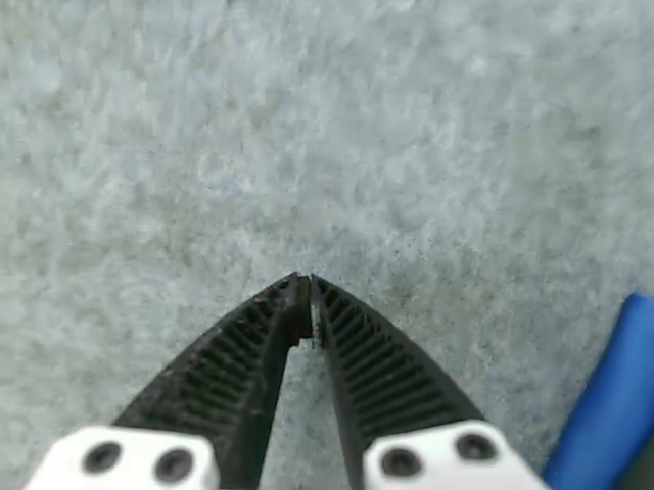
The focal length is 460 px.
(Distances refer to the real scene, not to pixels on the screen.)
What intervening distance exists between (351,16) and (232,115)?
0.169ft

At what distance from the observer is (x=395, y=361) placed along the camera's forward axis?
97 millimetres

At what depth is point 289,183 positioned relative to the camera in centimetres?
14.6

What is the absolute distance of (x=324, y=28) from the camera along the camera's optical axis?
0.151 metres

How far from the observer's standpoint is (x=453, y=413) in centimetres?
8.4

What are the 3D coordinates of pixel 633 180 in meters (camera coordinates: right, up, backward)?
(0.109, 0.020, -0.163)

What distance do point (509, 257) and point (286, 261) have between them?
7.4 cm

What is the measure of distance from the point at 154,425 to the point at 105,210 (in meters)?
0.077

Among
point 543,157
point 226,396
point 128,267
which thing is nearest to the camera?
point 226,396

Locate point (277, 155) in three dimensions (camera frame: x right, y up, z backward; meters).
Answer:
(-0.014, 0.026, -0.146)

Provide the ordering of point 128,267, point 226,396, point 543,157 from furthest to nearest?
point 543,157
point 128,267
point 226,396

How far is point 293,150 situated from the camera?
5.78 inches

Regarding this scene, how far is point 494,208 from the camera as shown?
0.510 feet

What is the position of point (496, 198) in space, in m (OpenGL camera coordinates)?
(0.058, 0.013, -0.156)

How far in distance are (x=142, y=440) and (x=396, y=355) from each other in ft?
0.167

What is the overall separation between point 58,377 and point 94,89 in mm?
85

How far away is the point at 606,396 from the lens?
144 millimetres

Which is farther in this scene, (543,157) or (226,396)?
(543,157)

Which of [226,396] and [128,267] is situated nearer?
[226,396]

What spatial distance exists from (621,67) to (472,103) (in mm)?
59

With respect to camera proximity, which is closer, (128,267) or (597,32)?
(128,267)

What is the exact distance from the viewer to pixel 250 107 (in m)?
0.146

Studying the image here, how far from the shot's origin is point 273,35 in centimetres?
14.9
